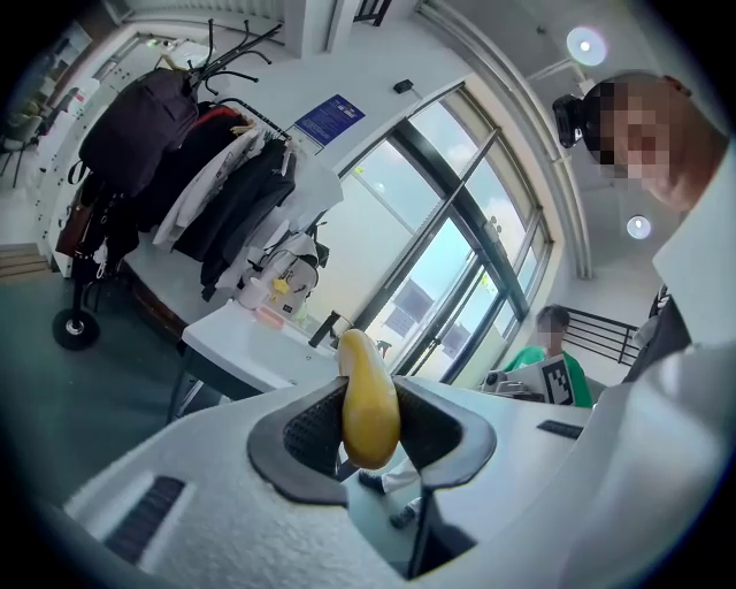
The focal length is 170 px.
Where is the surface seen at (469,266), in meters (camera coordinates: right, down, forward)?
(1.253, -0.315, 1.942)

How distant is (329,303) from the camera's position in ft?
4.962

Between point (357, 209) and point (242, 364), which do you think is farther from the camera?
point (357, 209)

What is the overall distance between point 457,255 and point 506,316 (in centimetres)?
164.2

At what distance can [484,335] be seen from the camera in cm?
219.6

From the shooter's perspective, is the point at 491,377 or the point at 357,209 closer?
the point at 491,377

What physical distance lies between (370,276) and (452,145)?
1.870 meters

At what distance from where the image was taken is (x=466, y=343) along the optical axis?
2164 mm

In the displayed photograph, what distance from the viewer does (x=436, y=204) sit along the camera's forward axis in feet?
5.677

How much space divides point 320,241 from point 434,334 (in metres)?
1.562

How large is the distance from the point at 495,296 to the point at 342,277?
2.225m

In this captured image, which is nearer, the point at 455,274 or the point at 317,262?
the point at 317,262

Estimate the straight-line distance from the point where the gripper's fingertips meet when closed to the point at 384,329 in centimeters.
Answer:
166.0

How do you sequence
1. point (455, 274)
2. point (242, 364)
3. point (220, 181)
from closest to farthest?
1. point (242, 364)
2. point (220, 181)
3. point (455, 274)

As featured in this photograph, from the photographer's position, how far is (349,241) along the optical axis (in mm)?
1491

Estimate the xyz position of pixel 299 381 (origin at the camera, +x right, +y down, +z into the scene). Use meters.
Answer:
(-0.265, 0.349, 0.608)

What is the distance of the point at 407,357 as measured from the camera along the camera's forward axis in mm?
1836

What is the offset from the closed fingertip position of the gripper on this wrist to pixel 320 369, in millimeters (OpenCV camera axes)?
(-203, 268, 555)

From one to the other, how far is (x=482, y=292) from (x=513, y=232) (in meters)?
1.108

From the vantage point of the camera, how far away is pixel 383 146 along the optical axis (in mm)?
1441

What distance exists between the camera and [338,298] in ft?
5.037

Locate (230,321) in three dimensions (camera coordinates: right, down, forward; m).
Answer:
(-0.403, 0.087, 0.430)

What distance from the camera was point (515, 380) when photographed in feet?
0.503

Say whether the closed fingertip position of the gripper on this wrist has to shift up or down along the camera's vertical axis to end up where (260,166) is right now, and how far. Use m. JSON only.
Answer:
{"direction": "up", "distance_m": 0.619}

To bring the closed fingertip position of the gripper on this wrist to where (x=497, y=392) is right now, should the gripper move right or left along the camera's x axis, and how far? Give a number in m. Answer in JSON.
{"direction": "right", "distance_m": 0.140}

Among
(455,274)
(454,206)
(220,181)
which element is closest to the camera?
(220,181)

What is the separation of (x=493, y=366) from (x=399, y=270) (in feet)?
8.655
